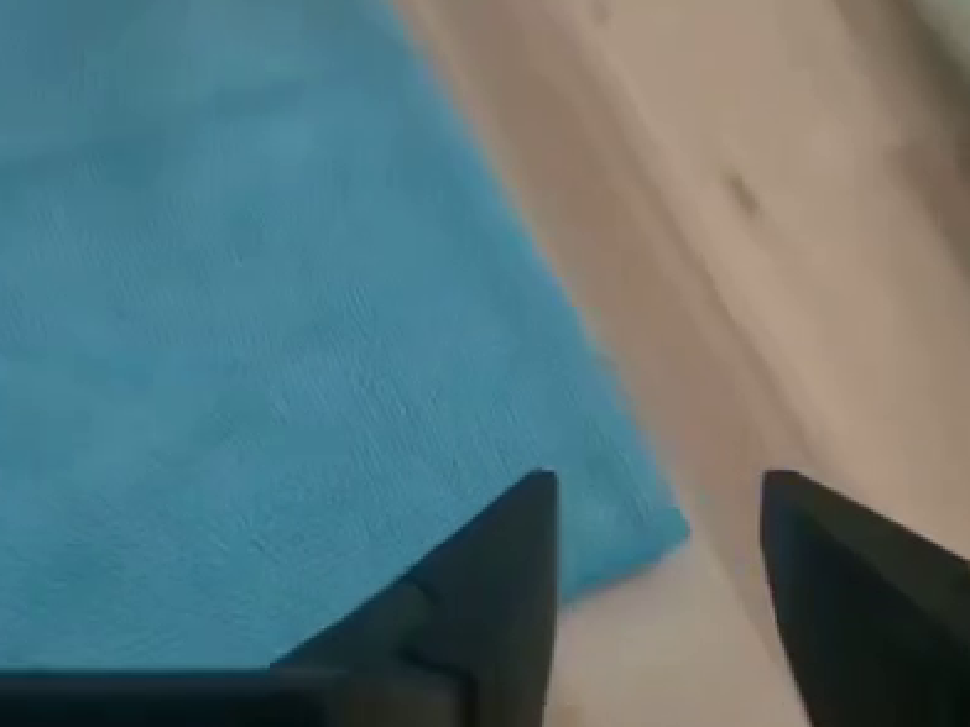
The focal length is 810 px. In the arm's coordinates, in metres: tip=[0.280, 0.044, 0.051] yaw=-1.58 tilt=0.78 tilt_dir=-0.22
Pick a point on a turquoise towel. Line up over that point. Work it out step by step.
Turquoise towel: pixel (194, 354)
Where the gripper would land: (567, 573)
Error right in the picture ~ -0.084 m
Error up in the picture ~ 0.045 m
Picture right, in the arm's axes = (cos(yaw), sin(yaw)) = (cos(-1.58), sin(-1.58)) = (-0.009, -1.000)
Picture up, in the arm's axes = (-sin(yaw), cos(yaw)) = (1.000, -0.009)
Move = error right * picture right + error up * picture up = -0.084 * (-0.009, -1.000) + 0.045 * (1.000, -0.009) = (0.046, 0.084) m
Target = tip + move = (0.280, 0.044) + (0.046, 0.084) = (0.326, 0.128) m
Length of the move = sqrt(0.046**2 + 0.084**2) = 0.096 m
Lined up already (within 0.02 m)? 0.096 >= 0.02, so no
